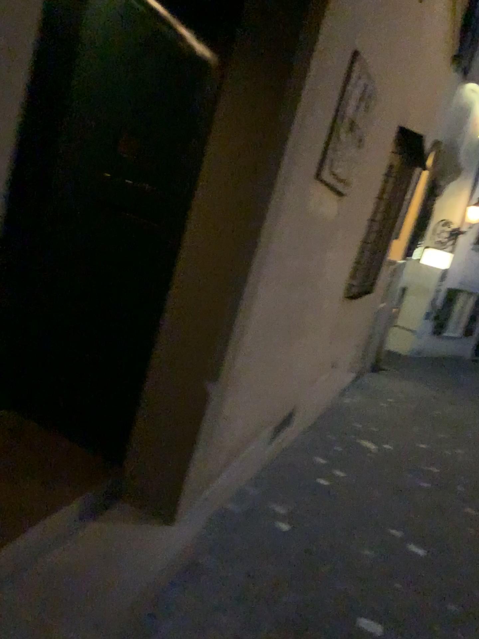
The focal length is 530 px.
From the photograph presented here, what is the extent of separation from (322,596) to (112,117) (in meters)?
2.30

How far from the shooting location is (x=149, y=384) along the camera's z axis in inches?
87.0

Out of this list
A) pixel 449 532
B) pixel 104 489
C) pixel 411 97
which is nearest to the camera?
pixel 104 489

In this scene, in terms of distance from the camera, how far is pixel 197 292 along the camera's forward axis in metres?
2.09

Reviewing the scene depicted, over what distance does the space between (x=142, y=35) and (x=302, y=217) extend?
1.14 metres

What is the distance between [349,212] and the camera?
13.3 feet

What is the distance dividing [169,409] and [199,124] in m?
1.13

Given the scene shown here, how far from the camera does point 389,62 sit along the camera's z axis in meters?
3.61

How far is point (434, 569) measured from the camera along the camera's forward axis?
10.6 ft

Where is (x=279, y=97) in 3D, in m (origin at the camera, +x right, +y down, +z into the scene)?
(0.15, -0.78, 1.92)

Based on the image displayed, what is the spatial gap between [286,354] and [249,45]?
2206 mm

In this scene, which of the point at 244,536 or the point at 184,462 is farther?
the point at 244,536

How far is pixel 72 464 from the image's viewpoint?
2232mm

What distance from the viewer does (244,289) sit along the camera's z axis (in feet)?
7.41

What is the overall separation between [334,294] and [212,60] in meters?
2.86

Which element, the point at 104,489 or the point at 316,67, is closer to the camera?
the point at 316,67

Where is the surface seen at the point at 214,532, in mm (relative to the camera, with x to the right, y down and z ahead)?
(-121, 1095, 2658)

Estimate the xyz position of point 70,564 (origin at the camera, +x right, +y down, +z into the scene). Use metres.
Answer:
(-0.59, 0.88, 1.86)

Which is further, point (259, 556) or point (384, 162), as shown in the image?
point (384, 162)

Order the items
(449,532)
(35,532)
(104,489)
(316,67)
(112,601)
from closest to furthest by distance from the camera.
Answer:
(112,601), (35,532), (316,67), (104,489), (449,532)

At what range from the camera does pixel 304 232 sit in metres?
2.90

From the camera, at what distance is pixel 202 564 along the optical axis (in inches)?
92.2

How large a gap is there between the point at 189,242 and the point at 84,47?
0.91 metres
